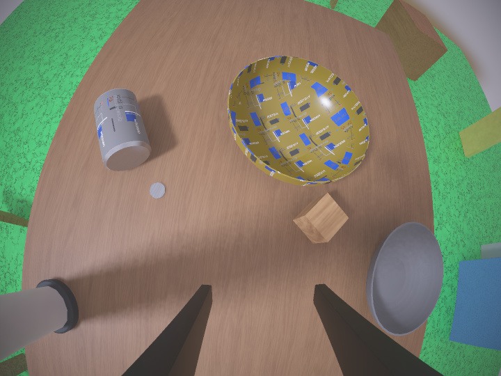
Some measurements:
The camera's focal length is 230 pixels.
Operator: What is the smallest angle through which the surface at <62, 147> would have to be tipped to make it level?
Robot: 0°
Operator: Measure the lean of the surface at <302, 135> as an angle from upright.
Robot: 90°
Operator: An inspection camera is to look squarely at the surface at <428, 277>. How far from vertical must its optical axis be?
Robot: 55°
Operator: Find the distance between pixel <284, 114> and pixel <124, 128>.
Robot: 264 mm
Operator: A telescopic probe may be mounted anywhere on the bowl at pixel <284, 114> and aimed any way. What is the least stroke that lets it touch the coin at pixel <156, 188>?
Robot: 125 mm
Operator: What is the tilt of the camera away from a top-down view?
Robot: 18°
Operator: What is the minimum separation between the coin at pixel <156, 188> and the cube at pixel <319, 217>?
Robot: 197 mm
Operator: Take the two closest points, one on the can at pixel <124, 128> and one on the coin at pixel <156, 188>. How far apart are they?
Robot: 37 mm
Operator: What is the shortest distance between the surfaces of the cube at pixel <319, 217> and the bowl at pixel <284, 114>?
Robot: 13 mm
